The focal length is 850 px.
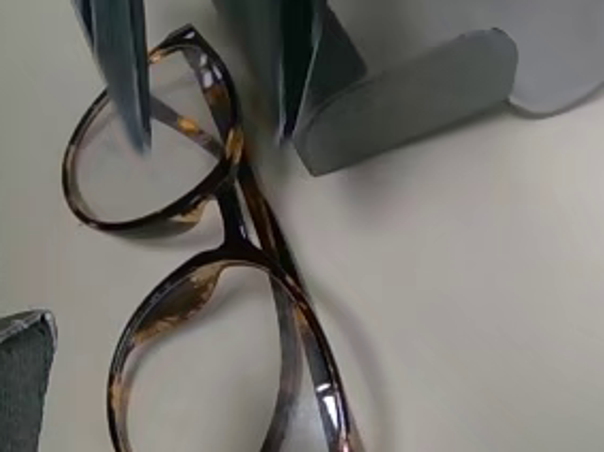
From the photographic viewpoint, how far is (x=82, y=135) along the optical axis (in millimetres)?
213

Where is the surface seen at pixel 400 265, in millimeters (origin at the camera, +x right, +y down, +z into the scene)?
(23, 9, 196)

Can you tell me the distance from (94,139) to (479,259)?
0.099m

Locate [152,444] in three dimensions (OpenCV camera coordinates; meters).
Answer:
(-0.029, 0.043, 0.164)

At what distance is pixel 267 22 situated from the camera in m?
0.176

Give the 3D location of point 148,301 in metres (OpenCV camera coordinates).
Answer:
(-0.031, 0.015, 0.170)

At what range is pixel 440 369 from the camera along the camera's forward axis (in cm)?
17.9

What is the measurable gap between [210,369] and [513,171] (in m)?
0.093

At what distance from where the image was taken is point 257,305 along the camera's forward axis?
18.6cm

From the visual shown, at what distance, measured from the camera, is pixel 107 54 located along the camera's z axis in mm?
152

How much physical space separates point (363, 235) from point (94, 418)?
7.5 cm

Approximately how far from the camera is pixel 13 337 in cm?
8.8

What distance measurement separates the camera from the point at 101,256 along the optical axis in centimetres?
19.1

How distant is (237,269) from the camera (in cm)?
19.2

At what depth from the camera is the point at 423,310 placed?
18.9cm

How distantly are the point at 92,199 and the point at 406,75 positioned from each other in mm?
80
